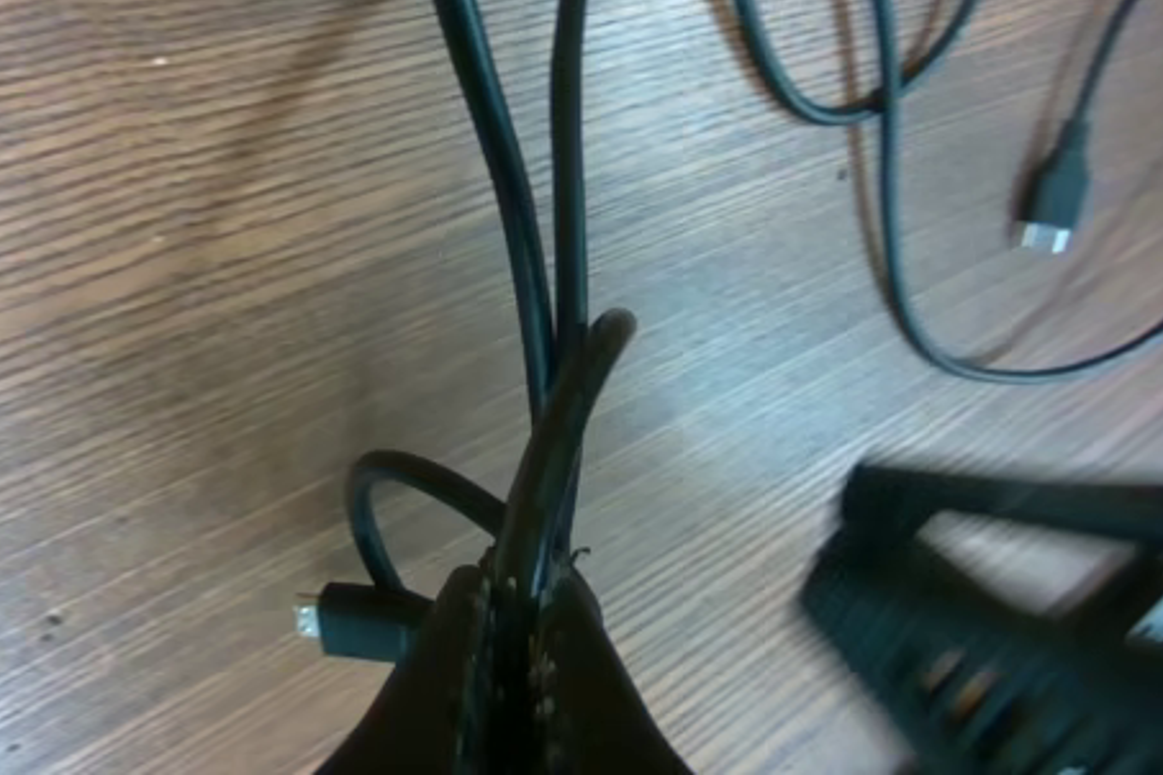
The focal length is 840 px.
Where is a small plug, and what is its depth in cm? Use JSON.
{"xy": [1051, 214], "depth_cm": 32.5}
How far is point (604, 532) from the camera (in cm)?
24.6
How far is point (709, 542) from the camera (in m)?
0.275
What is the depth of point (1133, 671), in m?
0.104
